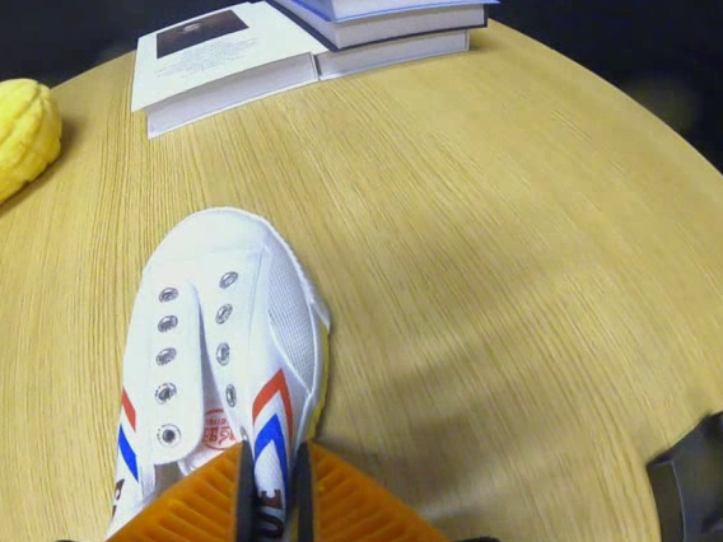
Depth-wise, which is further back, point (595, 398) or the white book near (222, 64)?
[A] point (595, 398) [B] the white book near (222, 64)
[B]
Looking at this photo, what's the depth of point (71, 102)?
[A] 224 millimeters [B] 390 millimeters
[B]
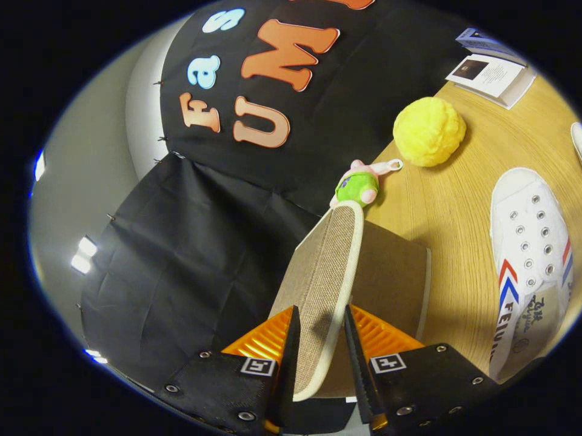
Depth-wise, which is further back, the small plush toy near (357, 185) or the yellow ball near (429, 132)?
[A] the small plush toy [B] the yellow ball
[A]
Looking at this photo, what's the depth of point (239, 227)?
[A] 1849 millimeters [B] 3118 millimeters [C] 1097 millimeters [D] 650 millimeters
[C]
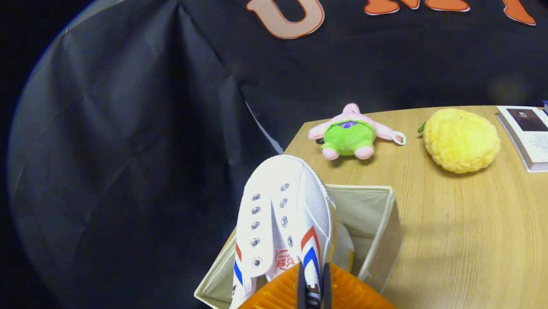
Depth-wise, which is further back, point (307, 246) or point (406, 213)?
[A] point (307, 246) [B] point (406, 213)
[B]
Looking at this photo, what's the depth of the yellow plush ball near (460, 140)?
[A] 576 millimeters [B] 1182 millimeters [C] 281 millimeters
[C]
